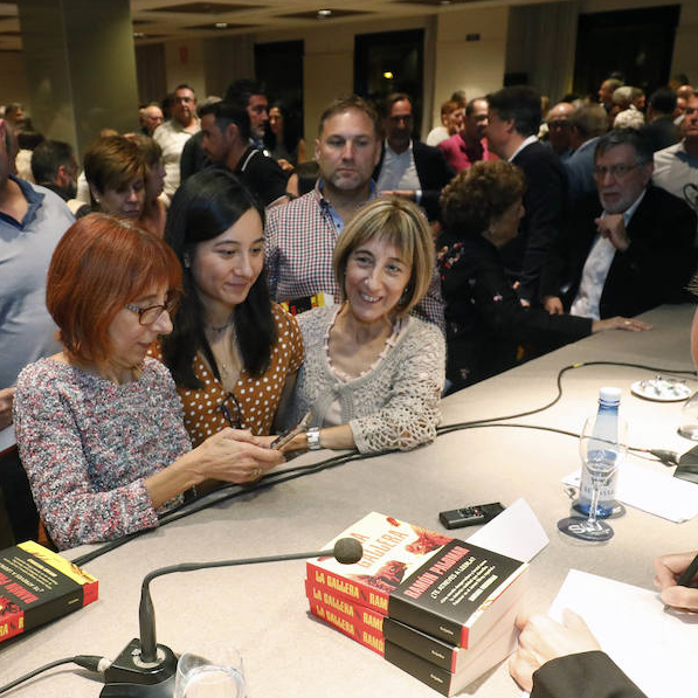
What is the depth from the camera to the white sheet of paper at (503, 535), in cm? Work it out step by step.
Opposite edges: (468, 543), (525, 499)
True size parallel to the image plane ≈ 14.3 cm
Size in the image = √((525 - 468)² + (543 - 499)²) = 72 px
Focal length ≈ 780 px
Depth = focal length × true size / size in the image = 780 × 14.3 / 72 = 154.9 cm
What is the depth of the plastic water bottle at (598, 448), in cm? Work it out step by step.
Opposite edges: (604, 386), (598, 519)
True size parallel to the image plane ≈ 29.1 cm
Size in the image = √((604 - 598)² + (519 - 386)²) = 133 px
Depth = focal length × true size / size in the image = 780 × 29.1 / 133 = 170.7 cm
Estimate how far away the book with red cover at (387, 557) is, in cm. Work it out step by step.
Opposite edges: (306, 583), (451, 538)
True size parallel to the image plane ≈ 25.8 cm
Size in the image = √((451 - 306)² + (583 - 538)²) = 152 px
Depth = focal length × true size / size in the image = 780 × 25.8 / 152 = 132.4 cm
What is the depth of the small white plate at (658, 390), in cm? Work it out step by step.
Opposite edges: (629, 389), (696, 389)
True size parallel to the image plane ≈ 21.4 cm
Size in the image = 696 - 629 = 67 px
Depth = focal length × true size / size in the image = 780 × 21.4 / 67 = 249.1 cm
